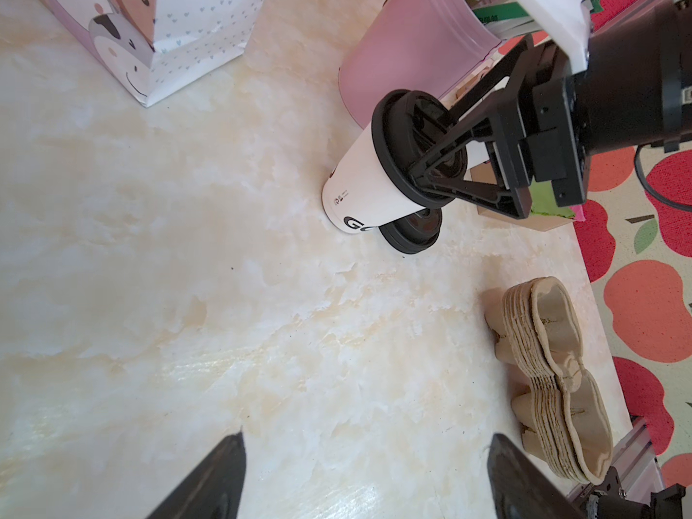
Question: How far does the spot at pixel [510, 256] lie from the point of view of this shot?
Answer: ~49.7 centimetres.

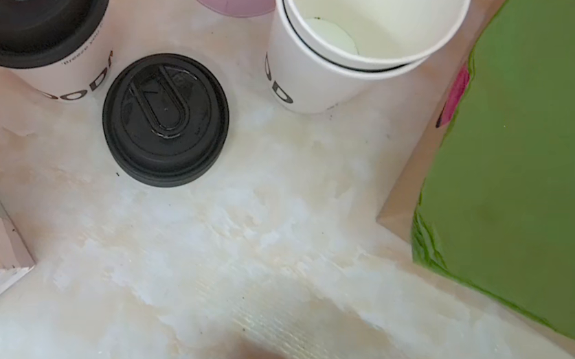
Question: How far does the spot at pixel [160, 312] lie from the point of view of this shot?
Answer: ~30.7 centimetres.

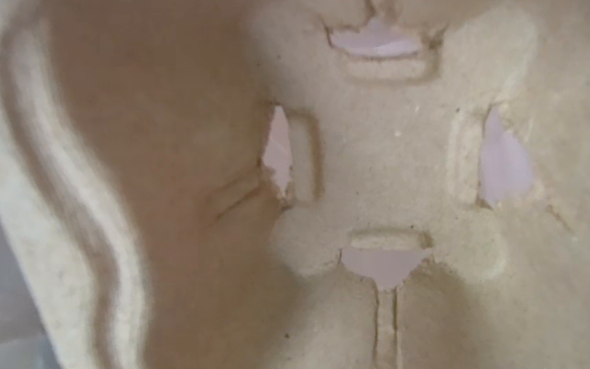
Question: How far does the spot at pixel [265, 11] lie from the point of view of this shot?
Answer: ~8.0 centimetres.

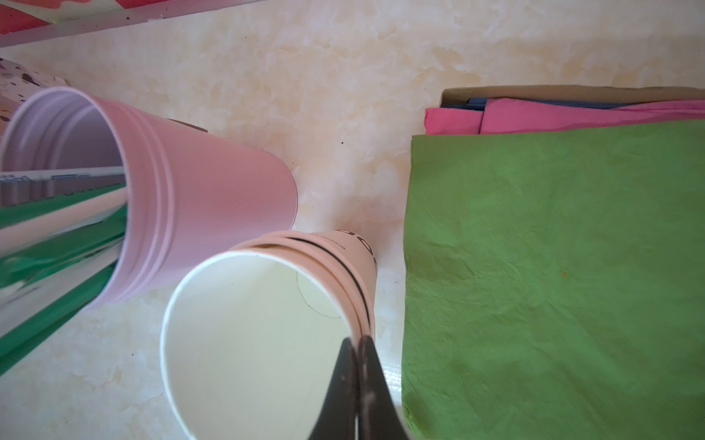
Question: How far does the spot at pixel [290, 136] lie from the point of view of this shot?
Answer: ~26.3 centimetres.

